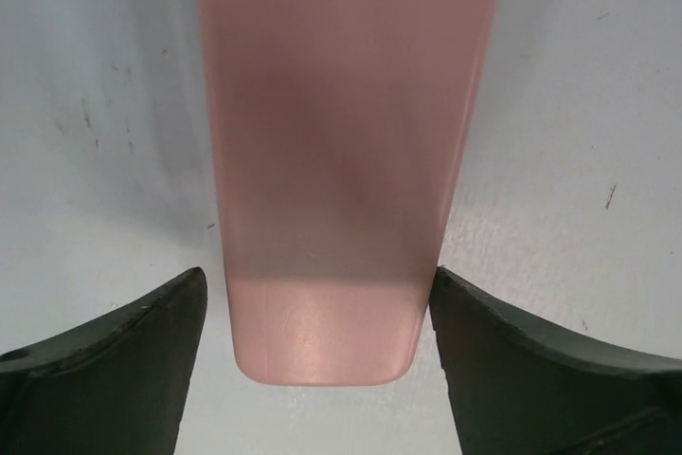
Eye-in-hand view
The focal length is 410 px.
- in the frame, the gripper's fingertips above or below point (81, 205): Below.
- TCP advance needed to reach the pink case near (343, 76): 1.0cm.
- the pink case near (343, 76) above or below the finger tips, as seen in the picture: Above.
